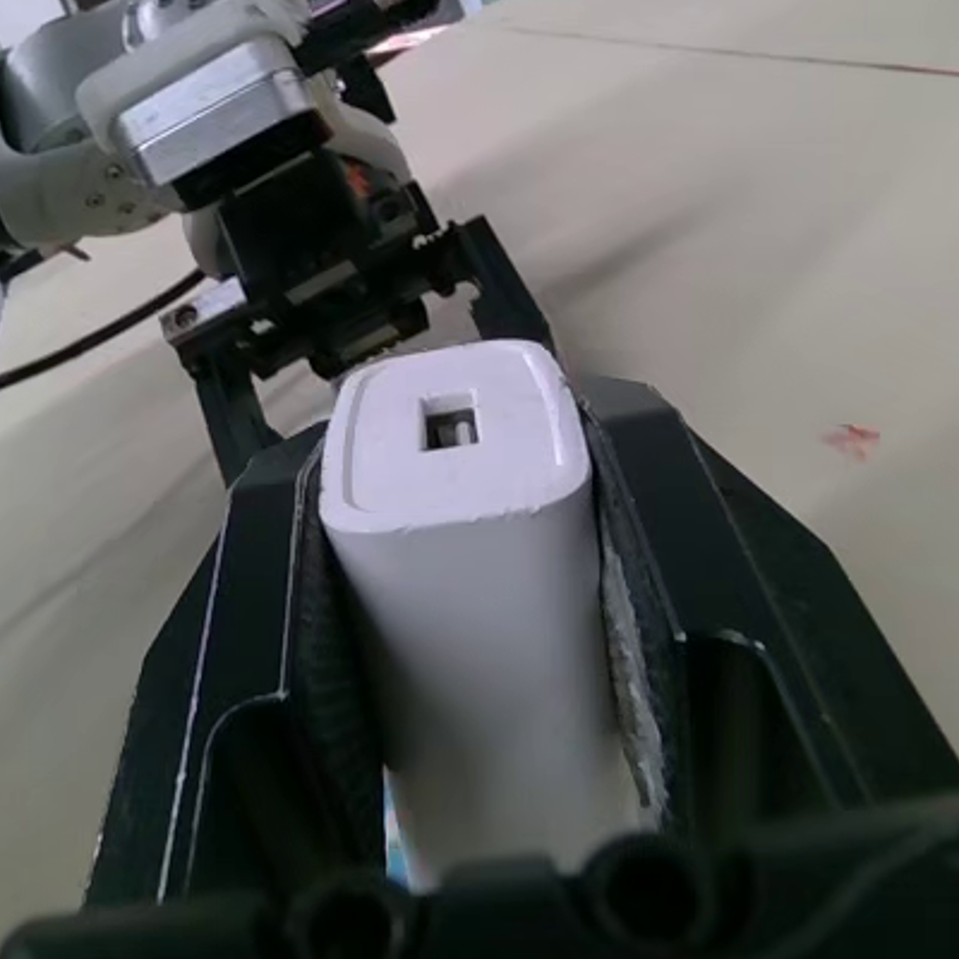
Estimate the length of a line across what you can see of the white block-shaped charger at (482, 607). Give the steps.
Real size ≈ 1.8 cm
Endpoints: (370, 625), (598, 590)
Size in the image = √((598 - 370)² + (625 - 590)²) = 231 px
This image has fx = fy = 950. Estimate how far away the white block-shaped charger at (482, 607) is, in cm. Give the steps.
Distance = focal length × real size / size in the image = 950 × 1.8 / 231 = 7.4 cm
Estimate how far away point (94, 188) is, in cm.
28.4
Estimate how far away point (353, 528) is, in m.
0.072
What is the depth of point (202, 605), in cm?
6.7
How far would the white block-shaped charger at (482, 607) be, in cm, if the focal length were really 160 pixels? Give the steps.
Distance = focal length × real size / size in the image = 160 × 1.8 / 231 = 1.2 cm
